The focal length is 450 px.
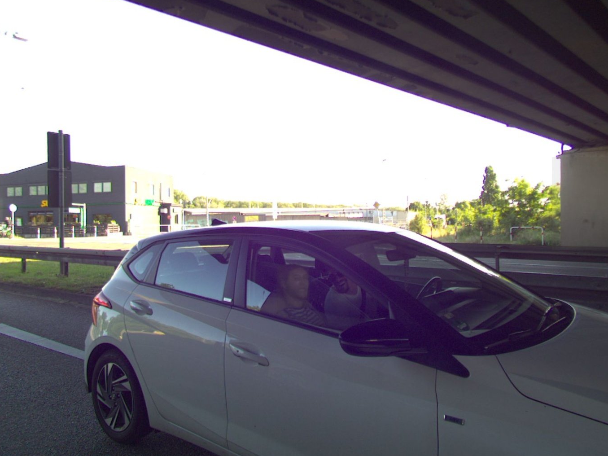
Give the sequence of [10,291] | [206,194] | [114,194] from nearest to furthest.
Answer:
[10,291]
[114,194]
[206,194]

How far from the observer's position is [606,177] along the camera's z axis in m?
21.4

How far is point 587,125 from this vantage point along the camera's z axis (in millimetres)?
20797

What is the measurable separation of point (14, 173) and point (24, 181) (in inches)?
64.9

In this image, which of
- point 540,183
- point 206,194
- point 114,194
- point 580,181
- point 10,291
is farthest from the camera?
point 206,194

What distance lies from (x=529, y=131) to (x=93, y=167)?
42708mm

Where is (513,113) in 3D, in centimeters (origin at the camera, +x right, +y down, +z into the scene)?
(781, -422, 1743)

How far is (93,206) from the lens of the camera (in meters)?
46.8

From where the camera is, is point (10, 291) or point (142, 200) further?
point (142, 200)

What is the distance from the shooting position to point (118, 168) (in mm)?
46267

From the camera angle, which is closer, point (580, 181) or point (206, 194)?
point (580, 181)

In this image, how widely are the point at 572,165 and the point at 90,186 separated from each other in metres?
43.7

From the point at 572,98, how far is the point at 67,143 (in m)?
15.9

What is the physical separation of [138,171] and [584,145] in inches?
1627

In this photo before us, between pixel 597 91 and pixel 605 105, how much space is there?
2.03 meters

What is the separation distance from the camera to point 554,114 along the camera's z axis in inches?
688

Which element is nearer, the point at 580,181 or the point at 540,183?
the point at 580,181

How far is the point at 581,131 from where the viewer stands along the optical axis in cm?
1948

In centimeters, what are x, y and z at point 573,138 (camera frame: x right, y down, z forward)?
(1276, -422, 2241)

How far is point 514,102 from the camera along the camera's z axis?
1430cm

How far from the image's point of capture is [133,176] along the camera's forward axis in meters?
47.7

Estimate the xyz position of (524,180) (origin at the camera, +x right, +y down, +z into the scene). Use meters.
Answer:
(23.68, -5.08, 50.45)

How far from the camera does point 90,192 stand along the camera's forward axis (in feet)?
155
